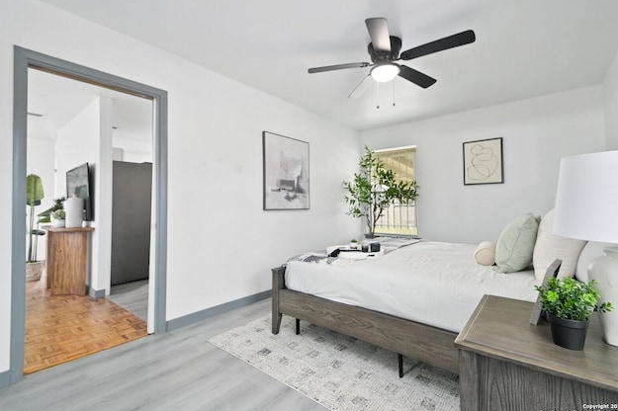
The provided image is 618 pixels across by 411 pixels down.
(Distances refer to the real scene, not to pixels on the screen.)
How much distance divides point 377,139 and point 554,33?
3.04 metres

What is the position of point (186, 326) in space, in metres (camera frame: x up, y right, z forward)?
(-1.18, -1.20, 2.81)

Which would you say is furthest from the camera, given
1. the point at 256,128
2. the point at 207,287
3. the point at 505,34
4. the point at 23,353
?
the point at 256,128

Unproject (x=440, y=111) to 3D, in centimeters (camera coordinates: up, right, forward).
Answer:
(143, 200, 438)

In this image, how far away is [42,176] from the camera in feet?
19.3

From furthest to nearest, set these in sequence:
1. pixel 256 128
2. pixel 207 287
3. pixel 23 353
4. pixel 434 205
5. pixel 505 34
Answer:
1. pixel 434 205
2. pixel 256 128
3. pixel 207 287
4. pixel 505 34
5. pixel 23 353

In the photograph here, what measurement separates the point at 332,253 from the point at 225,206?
54.0 inches

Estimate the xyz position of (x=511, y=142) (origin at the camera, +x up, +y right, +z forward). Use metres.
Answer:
(0.88, 2.84, 4.04)

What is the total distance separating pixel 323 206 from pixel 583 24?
343 cm

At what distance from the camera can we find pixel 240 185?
3.40 meters

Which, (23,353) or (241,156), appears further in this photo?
(241,156)

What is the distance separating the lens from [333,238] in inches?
193

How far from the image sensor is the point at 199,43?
8.59 ft

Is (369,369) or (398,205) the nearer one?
(369,369)

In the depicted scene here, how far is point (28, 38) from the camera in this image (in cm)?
201

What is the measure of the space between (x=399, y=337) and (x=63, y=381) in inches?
88.5

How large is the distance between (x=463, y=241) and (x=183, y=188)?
3985 millimetres

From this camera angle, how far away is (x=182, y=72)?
113 inches

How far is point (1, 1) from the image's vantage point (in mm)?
1909

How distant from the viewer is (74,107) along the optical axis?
4.05 meters

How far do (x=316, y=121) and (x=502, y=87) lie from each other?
2.49 meters

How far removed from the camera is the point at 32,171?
573 centimetres

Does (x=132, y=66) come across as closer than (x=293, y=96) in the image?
Yes
